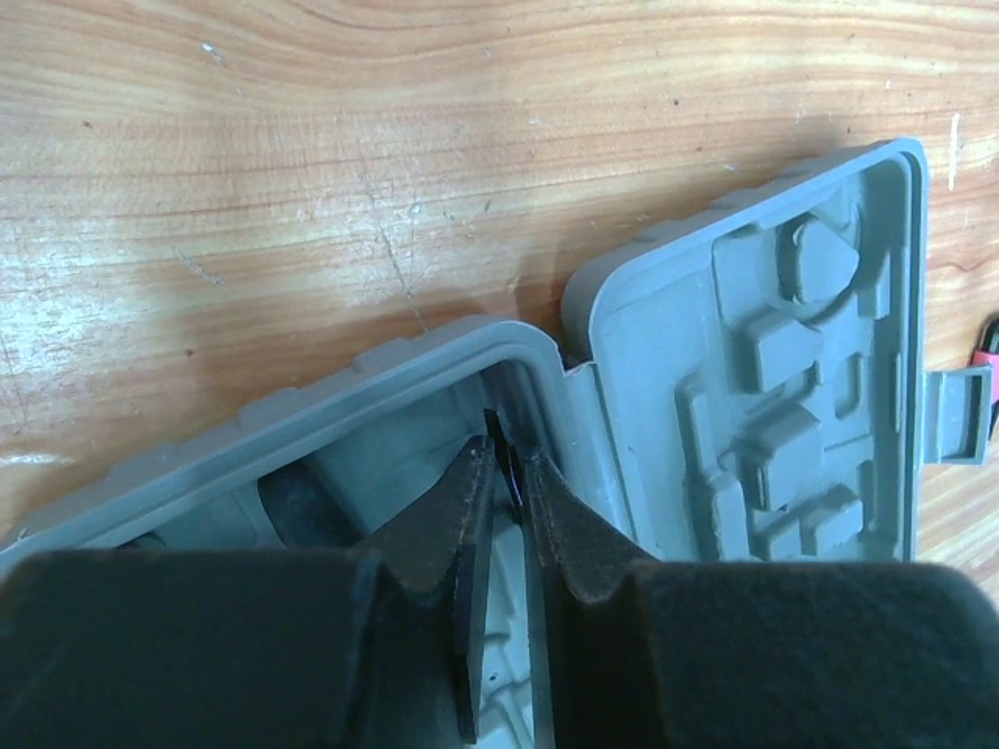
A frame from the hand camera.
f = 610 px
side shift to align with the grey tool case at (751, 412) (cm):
7.9 to the right
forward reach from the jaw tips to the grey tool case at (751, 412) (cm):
3.9
